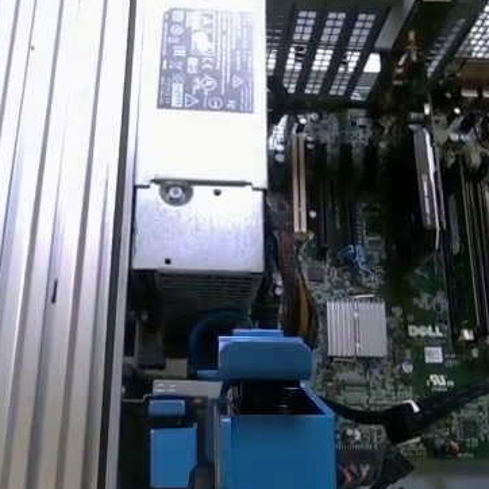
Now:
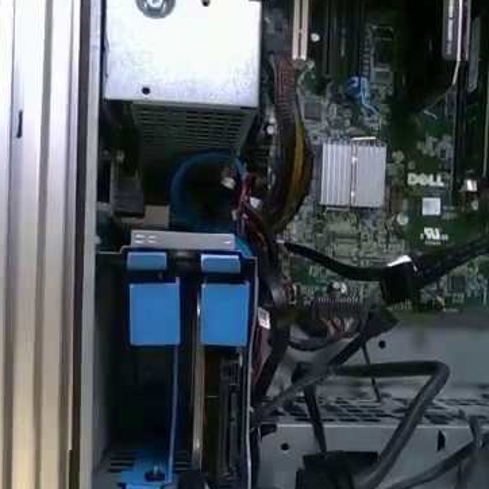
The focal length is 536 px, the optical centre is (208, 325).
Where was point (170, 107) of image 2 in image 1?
[189, 274]
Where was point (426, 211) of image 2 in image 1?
[429, 359]
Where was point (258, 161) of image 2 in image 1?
[269, 318]
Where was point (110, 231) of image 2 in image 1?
[133, 382]
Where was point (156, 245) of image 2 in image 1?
[175, 393]
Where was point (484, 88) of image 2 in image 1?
[466, 250]
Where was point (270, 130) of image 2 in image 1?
[278, 291]
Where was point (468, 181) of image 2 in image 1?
[464, 331]
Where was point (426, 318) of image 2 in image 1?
[442, 463]
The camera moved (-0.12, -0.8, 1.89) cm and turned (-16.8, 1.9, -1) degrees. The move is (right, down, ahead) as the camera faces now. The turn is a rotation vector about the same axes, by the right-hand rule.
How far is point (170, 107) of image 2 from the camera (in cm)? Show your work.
In image 1: (189, 274)
Lens distortion: small
With the camera's turn undone = (189, 274) rotated by (16.8, -1.9, 1) degrees = (171, 105)
Parallax in y = 105 - 107 = -2 px, too small to triangulate
Depth: about 21.6 cm
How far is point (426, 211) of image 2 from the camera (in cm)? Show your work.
In image 1: (429, 359)
Lens distortion: small
With the camera's turn undone = (429, 359) rotated by (16.8, -1.9, 1) degrees = (414, 204)
Parallax in x = 414 - 426 = -12 px
Pixels from centre = 414 - 208 = 206 px
Depth = (focal length * move right - pixels from centre * move ahead) / parallax = (536 * (-0.12) - 206 * 1.89) / (-12) = (-64.32 - 389.34) / (-12) = -453.66 / (-12) = 37.8 cm
